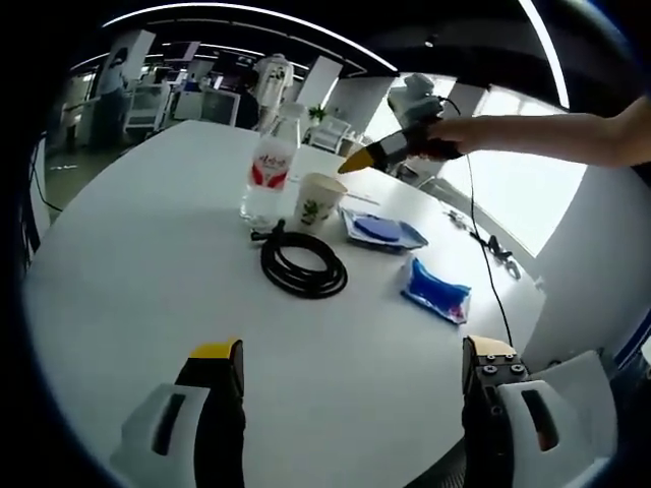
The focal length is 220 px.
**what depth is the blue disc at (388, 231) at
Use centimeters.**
The blue disc at (388, 231) sits 44.8 cm from the camera.

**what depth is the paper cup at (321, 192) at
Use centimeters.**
The paper cup at (321, 192) sits 29.1 cm from the camera.

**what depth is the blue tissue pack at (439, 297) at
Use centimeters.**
The blue tissue pack at (439, 297) sits 32.9 cm from the camera.

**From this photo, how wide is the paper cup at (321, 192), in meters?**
The real width of the paper cup at (321, 192) is roughly 0.056 m.

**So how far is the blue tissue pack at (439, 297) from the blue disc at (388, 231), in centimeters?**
A straight line from the blue tissue pack at (439, 297) to the blue disc at (388, 231) would be 18.1 cm long.

